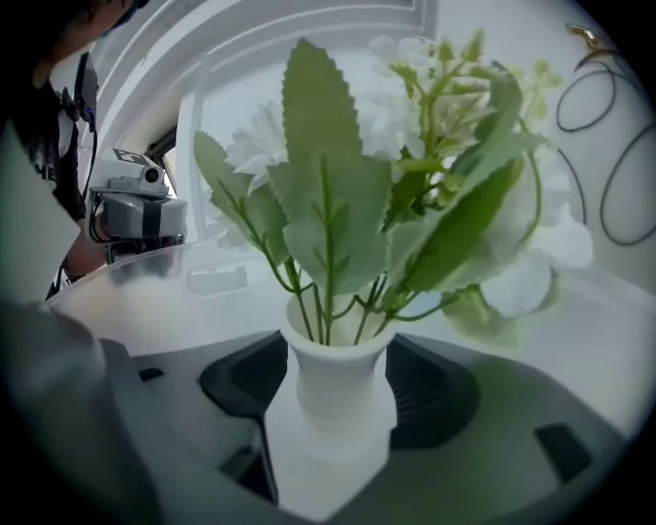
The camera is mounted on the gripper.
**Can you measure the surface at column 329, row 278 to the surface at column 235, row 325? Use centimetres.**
Around 38.8cm

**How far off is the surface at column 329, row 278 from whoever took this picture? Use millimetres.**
Around 67mm

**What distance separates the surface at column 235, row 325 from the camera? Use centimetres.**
Around 33.0cm

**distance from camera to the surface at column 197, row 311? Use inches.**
Around 14.6in

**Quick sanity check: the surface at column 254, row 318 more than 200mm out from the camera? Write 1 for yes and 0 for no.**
1

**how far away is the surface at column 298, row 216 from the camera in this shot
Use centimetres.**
Around 5.4cm

